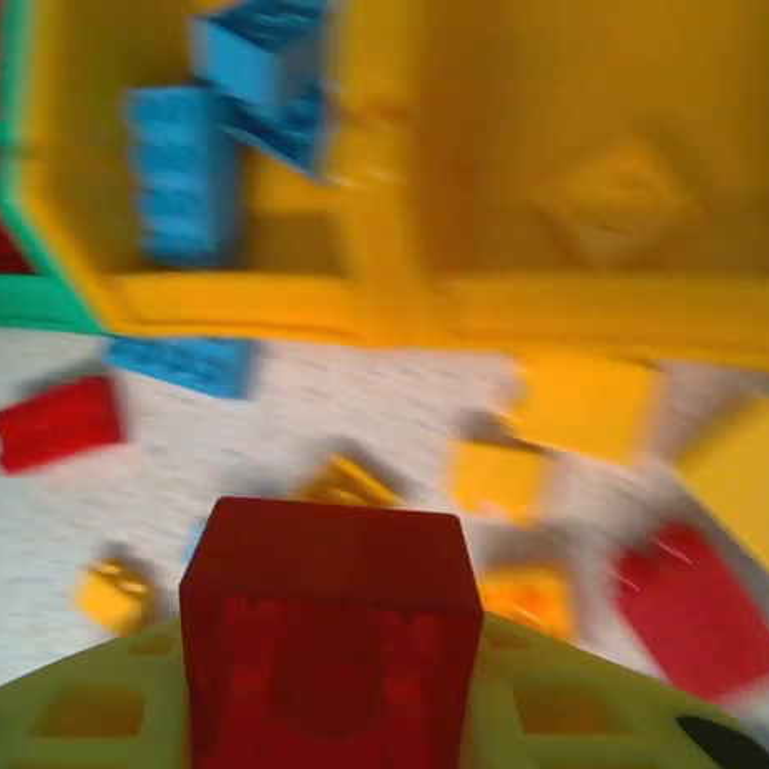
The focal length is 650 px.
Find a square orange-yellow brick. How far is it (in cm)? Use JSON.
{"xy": [585, 406], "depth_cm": 20.0}
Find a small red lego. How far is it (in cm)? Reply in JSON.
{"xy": [72, 419], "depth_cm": 28.1}
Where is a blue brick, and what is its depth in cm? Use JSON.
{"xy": [211, 366], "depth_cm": 25.0}
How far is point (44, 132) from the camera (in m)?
0.21
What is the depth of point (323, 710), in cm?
6.9
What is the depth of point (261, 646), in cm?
6.8
